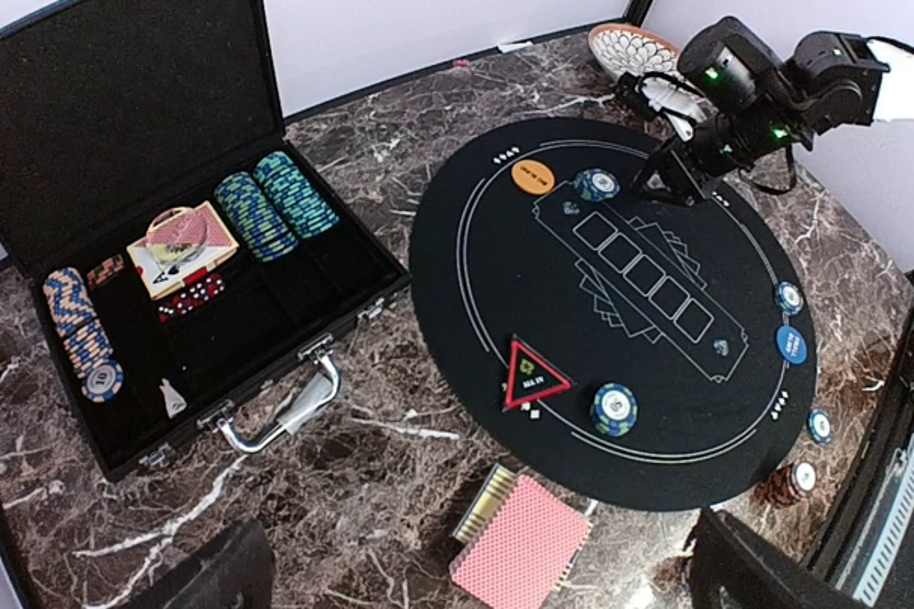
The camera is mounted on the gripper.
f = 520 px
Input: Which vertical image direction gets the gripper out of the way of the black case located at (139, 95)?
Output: down
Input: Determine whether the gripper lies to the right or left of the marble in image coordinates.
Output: right
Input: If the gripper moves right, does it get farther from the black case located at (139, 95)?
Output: yes
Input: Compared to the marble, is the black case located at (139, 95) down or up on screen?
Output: up
